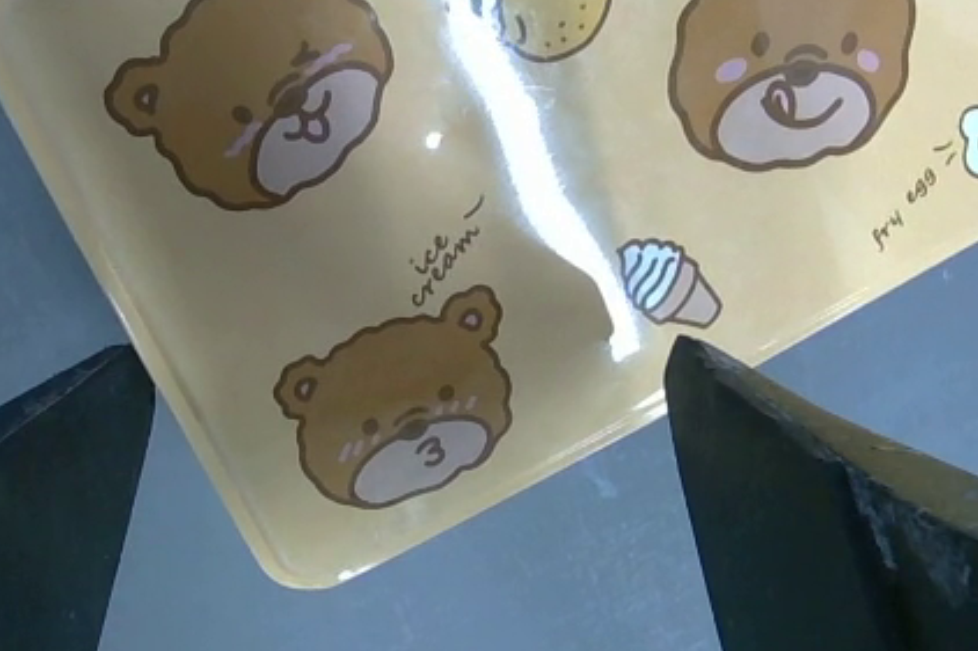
Input: How far is it, along the gripper's heading, from the fingertips to the bear-printed lid near [608, 38]?
Output: 1.5 in.
Input: Where does the bear-printed lid near [608, 38] sit laterally compared with the fingertips?
Output: Right 1.2 in.
